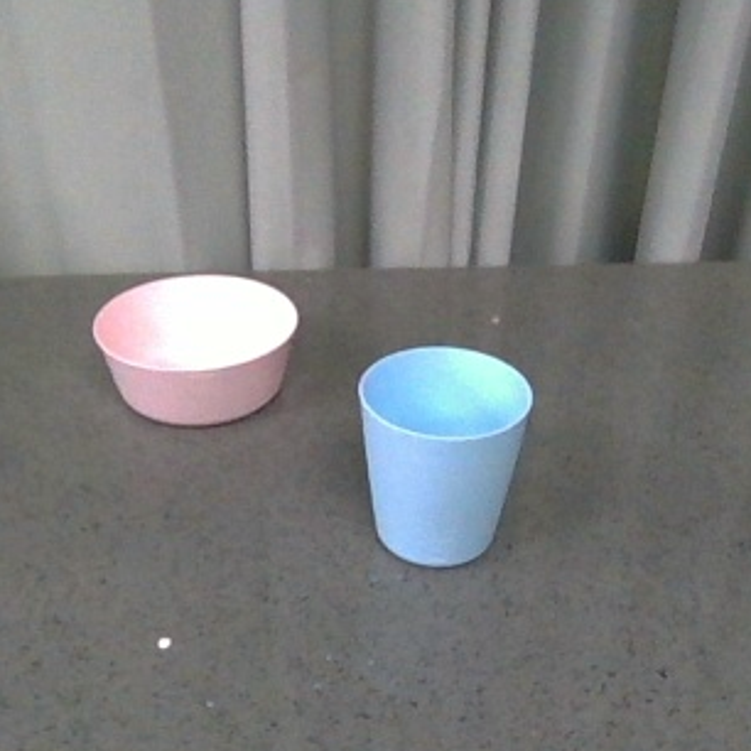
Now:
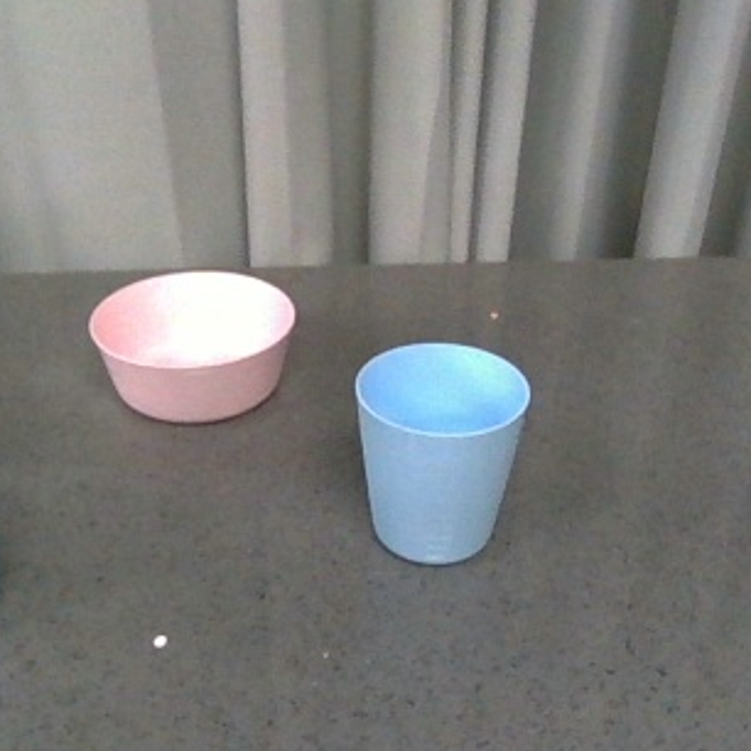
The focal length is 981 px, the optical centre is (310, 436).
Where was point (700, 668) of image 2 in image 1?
[701, 671]
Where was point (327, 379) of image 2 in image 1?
[330, 382]
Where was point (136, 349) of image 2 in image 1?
[139, 352]
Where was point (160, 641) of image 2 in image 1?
[164, 643]
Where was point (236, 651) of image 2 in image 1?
[240, 653]
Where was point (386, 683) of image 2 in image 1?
[389, 685]
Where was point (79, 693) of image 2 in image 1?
[84, 694]
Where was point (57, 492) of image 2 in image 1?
[61, 493]
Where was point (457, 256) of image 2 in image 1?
[459, 260]
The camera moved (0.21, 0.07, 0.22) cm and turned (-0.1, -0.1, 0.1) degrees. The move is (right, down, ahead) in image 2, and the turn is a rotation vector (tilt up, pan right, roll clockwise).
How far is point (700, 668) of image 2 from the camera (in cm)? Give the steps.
Same point in image 1: (701, 671)
Lens distortion: small
Corrected for the turn = (701, 671) rotated by (0.1, 0.1, -0.1) degrees = (703, 669)
Shift in x = 703 - 700 = 3 px, too small to triangulate
Estimated depth ≈ 40.3 cm
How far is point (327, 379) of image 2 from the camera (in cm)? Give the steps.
Same point in image 1: (330, 382)
Lens distortion: small
Corrected for the turn = (330, 382) rotated by (0.1, 0.1, -0.1) degrees = (332, 380)
Shift in x = 332 - 327 = 5 px, too small to triangulate
Estimated depth ≈ 60.6 cm
